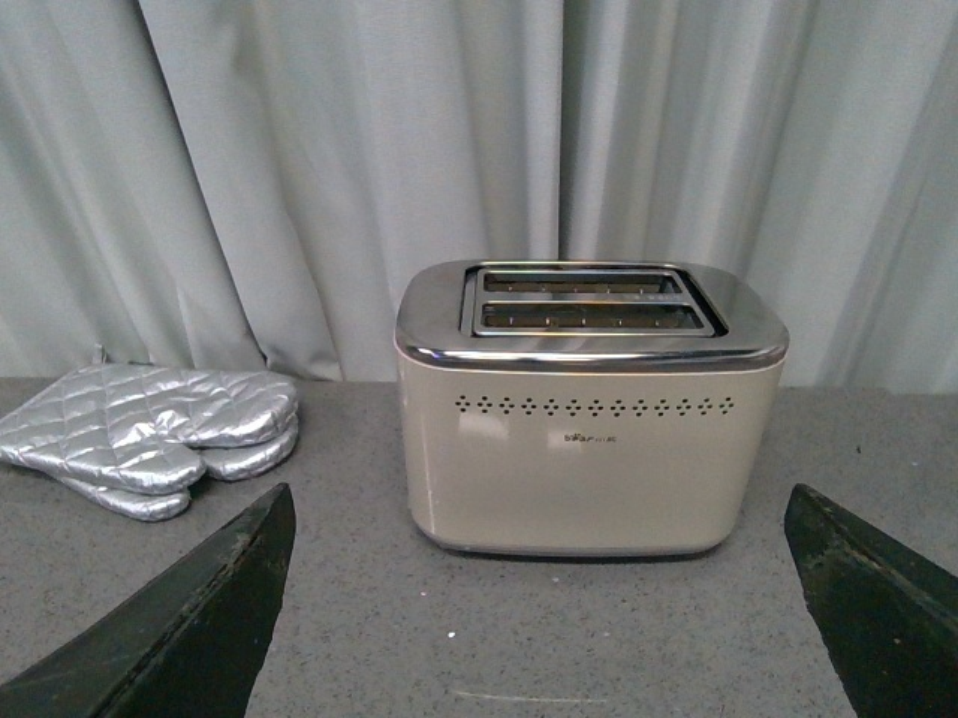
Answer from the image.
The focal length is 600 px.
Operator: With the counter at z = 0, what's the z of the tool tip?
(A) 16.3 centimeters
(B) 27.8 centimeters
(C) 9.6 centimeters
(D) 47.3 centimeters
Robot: B
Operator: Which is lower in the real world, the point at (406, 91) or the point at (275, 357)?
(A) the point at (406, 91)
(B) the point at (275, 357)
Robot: B
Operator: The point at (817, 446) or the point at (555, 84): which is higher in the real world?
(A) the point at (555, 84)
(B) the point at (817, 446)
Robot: A
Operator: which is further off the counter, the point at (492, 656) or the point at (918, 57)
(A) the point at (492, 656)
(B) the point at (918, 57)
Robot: B
